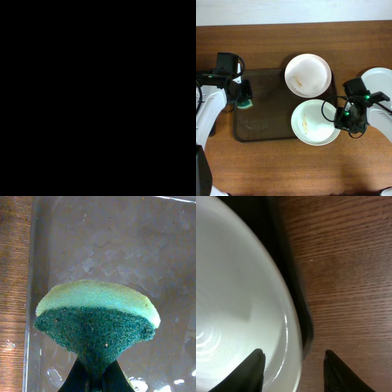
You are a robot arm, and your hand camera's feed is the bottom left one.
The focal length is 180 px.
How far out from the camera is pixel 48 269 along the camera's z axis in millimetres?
174

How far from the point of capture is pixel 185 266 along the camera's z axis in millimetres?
190

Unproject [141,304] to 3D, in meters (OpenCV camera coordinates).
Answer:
(0.019, 0.004, 0.079)

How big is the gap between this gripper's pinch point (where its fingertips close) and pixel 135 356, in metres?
0.12

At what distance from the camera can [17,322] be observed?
0.583 feet

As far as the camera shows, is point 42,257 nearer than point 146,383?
Yes

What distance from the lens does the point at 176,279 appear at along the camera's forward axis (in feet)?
0.63

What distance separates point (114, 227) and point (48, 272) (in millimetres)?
79

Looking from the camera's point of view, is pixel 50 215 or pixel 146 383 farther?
pixel 146 383

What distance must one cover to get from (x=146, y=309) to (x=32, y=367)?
15.6 cm

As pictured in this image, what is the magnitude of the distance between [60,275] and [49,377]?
4.29 inches

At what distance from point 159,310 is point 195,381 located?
101 mm

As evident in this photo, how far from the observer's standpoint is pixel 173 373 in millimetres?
205

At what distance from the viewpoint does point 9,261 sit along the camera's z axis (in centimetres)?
17.0

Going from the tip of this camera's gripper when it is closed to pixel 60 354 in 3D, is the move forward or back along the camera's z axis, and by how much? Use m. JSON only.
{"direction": "forward", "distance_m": 0.091}

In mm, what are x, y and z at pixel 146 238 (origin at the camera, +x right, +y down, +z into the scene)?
(50, -57, 182)

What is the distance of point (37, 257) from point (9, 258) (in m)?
0.03

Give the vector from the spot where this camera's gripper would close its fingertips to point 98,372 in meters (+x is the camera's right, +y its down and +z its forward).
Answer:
(0.001, -0.005, -0.030)

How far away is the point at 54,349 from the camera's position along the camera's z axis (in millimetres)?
185

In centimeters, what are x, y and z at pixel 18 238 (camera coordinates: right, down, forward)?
(-7.6, -5.3, 16.8)

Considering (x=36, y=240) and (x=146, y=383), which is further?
(x=146, y=383)

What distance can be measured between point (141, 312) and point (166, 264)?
0.13m

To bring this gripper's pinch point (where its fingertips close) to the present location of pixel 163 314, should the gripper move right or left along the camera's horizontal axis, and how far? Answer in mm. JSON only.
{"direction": "right", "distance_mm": 73}

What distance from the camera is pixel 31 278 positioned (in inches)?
6.84

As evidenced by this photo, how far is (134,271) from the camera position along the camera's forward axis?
18.4 cm
